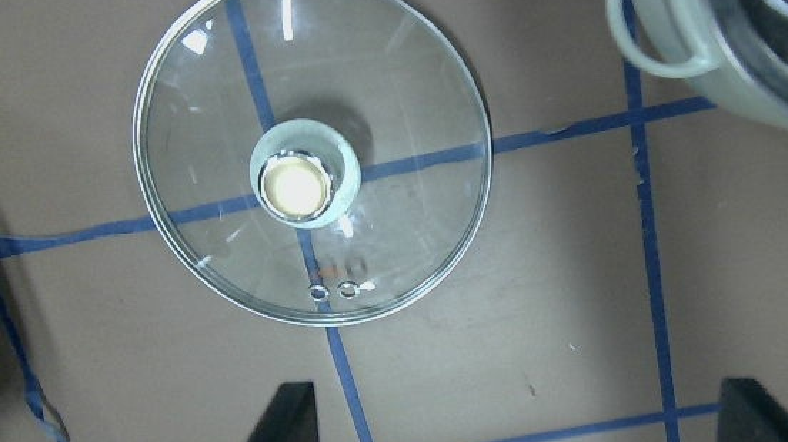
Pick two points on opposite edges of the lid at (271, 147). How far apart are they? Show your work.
Physical span ~ 23.4 cm
Edge pixels: (134, 147), (490, 147)
Apparent span = 490 - 134 = 356 px
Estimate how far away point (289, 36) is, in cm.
42.1
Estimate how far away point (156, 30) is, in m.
0.419
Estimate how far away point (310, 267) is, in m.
0.473
